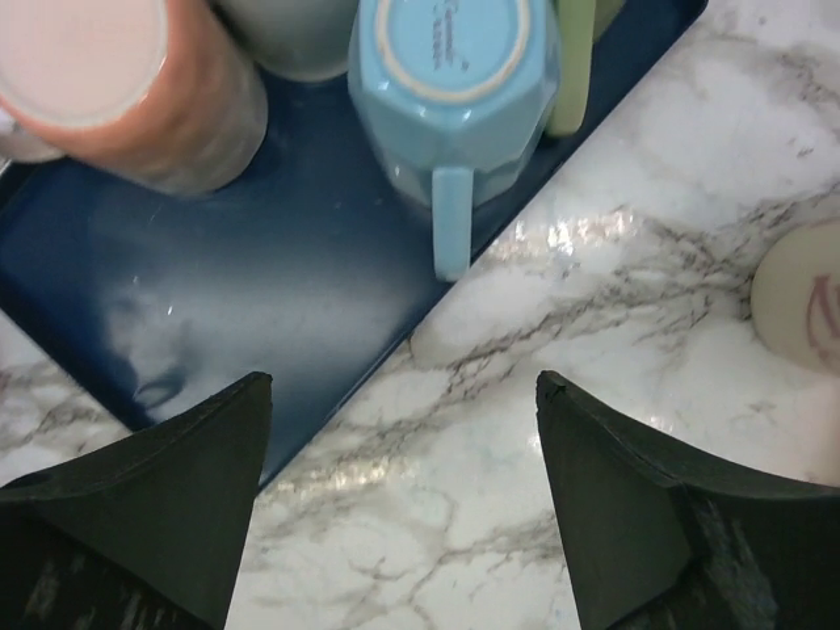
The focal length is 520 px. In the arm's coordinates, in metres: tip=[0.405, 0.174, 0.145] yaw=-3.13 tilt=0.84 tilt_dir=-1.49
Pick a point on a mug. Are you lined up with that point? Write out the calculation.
Mug: at (453, 79)
Going straight down, the gripper lands at: (429, 347)
Gap right in the picture ≈ 0.015 m
Gap up in the picture ≈ 0.094 m
Picture right, in the arm's axes = (cos(yaw), sin(yaw)) = (cos(-3.13), sin(-3.13)) = (-1.000, -0.012)
Picture up, in the arm's axes = (-sin(yaw), cos(yaw)) = (0.012, -1.000)
Move = gap right · picture right + gap up · picture up = 0.015 · (-1.000, -0.012) + 0.094 · (0.012, -1.000) = (-0.014, -0.094) m
New position = tip + move = (0.405, 0.174) + (-0.014, -0.094) = (0.391, 0.080) m
Distance to move = √((-0.014)² + (-0.094)²) = 0.095 m
Lined up (within 0.02 m)? 0.095 ≥ 0.02, so no
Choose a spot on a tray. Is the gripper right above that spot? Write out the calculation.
Tray: at (293, 274)
Going straight down, the gripper lands at: (429, 347)
Gap right in the picture ≈ -0.073 m
Gap up in the picture ≈ 0.040 m
Picture right, in the arm's axes = (cos(yaw), sin(yaw)) = (cos(-3.13), sin(-3.13)) = (-1.000, -0.012)
Picture up, in the arm's axes = (-sin(yaw), cos(yaw)) = (0.012, -1.000)
Move = gap right · picture right + gap up · picture up = -0.073 · (-1.000, -0.012) + 0.040 · (0.012, -1.000) = (0.073, -0.039) m
New position = tip + move = (0.405, 0.174) + (0.073, -0.039) = (0.478, 0.135) m
Distance to move = √(0.073² + (-0.039)²) = 0.083 m
Lined up (within 0.02 m)? 0.083 ≥ 0.02, so no
